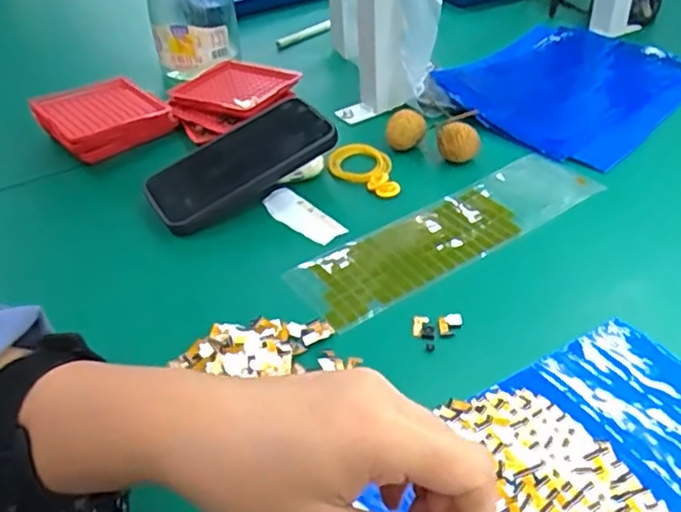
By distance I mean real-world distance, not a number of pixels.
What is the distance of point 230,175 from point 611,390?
12.58 inches

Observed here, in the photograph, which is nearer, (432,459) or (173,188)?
(432,459)

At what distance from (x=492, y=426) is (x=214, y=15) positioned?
0.647 meters

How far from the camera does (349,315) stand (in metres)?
0.430

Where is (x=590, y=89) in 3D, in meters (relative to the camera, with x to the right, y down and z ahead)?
(0.277, -0.185, 0.713)

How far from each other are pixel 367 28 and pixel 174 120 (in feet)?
0.659

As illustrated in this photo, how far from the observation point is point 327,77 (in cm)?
70.6

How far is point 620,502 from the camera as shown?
0.319 m

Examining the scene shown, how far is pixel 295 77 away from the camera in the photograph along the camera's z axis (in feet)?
2.157

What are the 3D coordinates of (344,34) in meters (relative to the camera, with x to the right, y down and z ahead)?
(0.004, -0.249, 0.724)

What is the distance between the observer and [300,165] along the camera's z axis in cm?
52.8

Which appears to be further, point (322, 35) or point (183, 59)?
point (322, 35)

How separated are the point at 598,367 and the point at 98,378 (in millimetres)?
293

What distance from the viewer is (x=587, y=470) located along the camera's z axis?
1.094ft

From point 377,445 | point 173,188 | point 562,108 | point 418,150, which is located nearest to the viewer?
point 377,445

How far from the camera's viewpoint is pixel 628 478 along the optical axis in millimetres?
330

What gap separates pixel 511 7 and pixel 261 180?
55.2 cm

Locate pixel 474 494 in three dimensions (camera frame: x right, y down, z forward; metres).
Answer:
(0.044, 0.078, 0.210)

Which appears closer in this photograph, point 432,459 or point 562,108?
point 432,459

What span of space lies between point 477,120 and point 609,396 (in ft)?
1.049

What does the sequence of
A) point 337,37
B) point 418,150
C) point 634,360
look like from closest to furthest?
point 634,360, point 418,150, point 337,37

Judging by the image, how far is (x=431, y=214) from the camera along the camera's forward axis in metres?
0.513

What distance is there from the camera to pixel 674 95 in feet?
2.156
